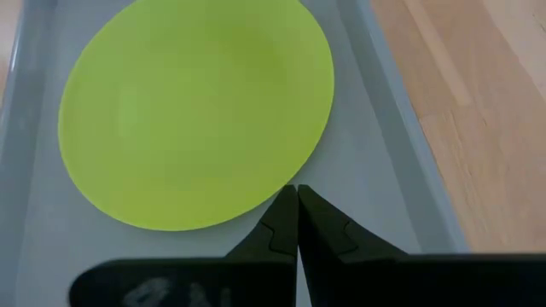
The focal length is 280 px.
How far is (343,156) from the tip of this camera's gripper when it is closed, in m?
0.12

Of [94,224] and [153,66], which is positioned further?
[153,66]

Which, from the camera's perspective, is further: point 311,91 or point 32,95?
point 32,95

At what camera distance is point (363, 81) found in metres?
0.23

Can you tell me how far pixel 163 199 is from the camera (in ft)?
0.70

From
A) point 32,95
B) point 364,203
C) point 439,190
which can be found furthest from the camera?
point 32,95

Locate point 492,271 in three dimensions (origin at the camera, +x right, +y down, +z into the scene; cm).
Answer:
(2.7, 1.4, 3.4)

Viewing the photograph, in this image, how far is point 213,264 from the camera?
0.03m

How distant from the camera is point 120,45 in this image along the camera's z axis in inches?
10.71

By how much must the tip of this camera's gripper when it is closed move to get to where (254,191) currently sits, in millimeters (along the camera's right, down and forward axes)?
(-23, 9, 93)

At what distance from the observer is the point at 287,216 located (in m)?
0.08

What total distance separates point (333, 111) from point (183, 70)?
0.469ft

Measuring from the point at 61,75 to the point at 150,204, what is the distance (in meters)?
0.20

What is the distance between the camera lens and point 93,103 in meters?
0.25

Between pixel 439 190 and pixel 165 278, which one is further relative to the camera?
pixel 439 190

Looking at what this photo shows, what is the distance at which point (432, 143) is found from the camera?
0.21 m

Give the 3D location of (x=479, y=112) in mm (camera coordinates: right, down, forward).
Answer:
(160, -32, 212)

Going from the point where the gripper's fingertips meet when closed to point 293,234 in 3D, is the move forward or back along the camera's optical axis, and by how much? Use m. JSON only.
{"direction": "back", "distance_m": 0.043}

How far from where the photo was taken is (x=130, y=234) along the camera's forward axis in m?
0.22

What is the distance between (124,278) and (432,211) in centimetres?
19.2

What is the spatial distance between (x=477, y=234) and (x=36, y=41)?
1.472ft

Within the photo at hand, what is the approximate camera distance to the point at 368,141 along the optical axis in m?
0.22

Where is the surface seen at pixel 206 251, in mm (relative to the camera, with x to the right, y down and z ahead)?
(-48, 72, 206)

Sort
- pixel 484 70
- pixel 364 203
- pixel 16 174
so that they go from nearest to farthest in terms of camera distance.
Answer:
pixel 364 203, pixel 484 70, pixel 16 174

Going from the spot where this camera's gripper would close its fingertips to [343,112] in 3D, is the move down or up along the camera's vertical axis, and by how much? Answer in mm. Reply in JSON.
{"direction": "up", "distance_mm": 53}

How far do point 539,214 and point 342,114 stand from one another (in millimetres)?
147

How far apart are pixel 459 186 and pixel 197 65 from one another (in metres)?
0.24
